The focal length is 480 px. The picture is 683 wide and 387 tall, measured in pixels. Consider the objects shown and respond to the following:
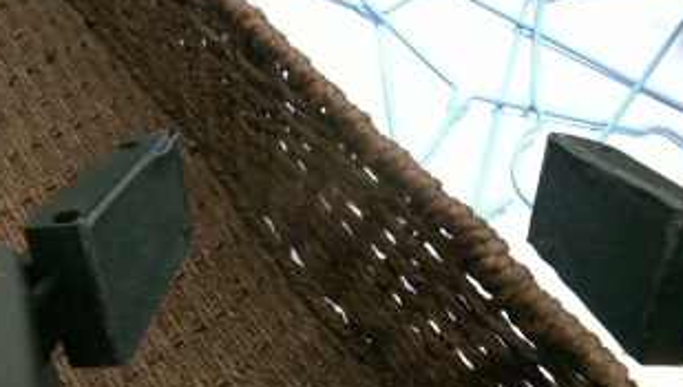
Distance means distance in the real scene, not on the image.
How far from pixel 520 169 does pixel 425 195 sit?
0.194 m

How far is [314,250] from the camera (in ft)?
0.641

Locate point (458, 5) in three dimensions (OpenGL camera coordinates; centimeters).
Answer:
(9.0, 14.5, -37.4)

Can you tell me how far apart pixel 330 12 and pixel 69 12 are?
16.6 centimetres

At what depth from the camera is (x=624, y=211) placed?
8.4 centimetres

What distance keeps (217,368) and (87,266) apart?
5.47 inches

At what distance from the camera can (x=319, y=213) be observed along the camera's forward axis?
0.176m

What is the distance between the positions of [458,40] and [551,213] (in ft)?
0.898

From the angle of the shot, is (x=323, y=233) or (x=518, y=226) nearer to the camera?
(x=323, y=233)

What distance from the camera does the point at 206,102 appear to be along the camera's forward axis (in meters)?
0.207

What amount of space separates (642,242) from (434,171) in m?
0.202

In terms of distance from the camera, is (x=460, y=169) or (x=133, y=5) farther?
(x=460, y=169)

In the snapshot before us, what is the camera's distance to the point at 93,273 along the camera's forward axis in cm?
7.2

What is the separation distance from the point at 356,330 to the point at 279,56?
0.120 metres

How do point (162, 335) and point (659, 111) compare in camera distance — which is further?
point (659, 111)

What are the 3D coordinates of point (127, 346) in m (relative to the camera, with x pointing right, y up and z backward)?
(-0.037, -0.027, -0.081)

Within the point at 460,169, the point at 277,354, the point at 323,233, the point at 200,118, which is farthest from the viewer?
the point at 460,169

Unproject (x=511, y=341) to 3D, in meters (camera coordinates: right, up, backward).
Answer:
(0.044, -0.038, -0.123)

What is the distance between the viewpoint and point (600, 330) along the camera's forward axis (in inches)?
9.58

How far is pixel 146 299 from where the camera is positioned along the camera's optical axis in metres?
0.090

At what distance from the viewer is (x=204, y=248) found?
22.2 centimetres

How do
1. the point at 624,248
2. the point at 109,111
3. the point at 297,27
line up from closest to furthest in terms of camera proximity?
the point at 624,248 → the point at 109,111 → the point at 297,27

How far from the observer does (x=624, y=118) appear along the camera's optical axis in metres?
0.341
